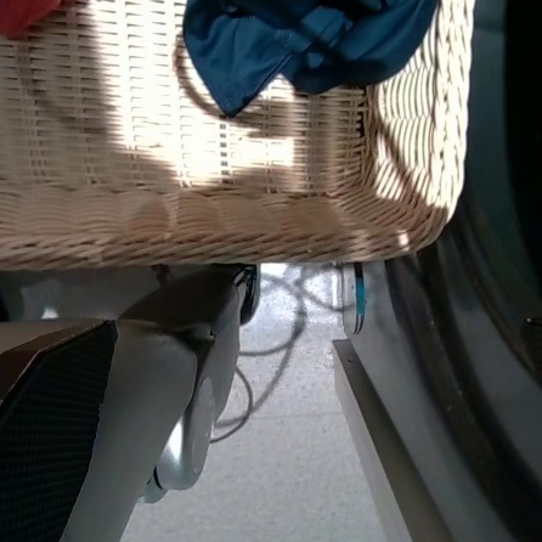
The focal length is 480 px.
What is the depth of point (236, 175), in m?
0.241
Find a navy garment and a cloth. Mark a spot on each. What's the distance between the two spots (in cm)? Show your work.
Navy garment: pixel (323, 55), depth ≈ 19.6 cm
Cloth: pixel (10, 17), depth ≈ 19.4 cm
Offset in the image plane ≈ 13.0 cm
Depth offset = 19.6 - 19.4 = 0.2 cm
Distance = √(offset in the image plane² + depth offset²) = √(13.0² + 0.2²) = 13.0 cm
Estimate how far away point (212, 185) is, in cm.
24.0
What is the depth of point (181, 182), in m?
0.237
